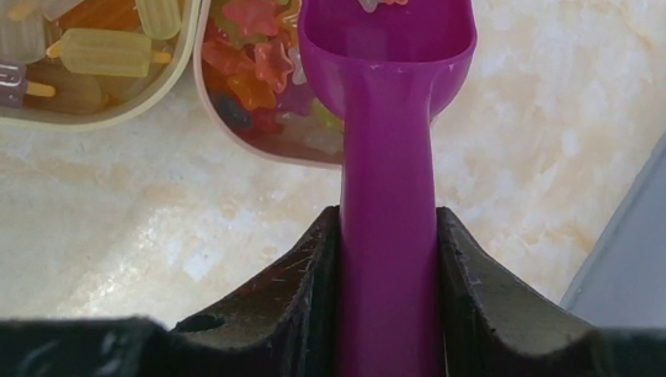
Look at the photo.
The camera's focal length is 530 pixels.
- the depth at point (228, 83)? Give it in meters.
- The camera is 0.210 m from point (228, 83).
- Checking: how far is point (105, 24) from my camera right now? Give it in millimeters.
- Around 191 mm.
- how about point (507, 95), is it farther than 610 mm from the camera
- no
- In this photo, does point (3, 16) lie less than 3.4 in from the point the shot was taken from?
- no
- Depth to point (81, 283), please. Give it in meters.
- Somewhere near 0.232 m.
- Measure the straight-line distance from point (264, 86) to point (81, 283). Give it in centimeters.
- 10.8 cm or so.
